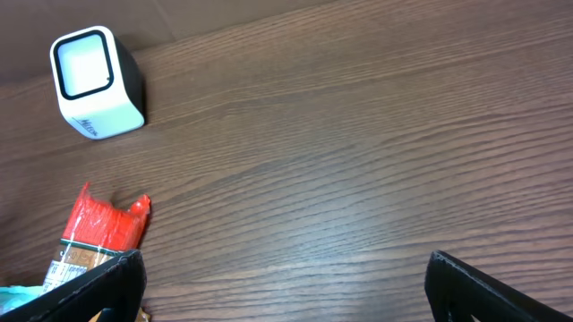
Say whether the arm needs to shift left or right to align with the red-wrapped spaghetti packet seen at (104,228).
left
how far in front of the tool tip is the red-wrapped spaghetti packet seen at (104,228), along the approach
0.173 m
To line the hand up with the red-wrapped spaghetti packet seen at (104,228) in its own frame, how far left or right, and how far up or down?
left by 0.190 m / down by 0.121 m
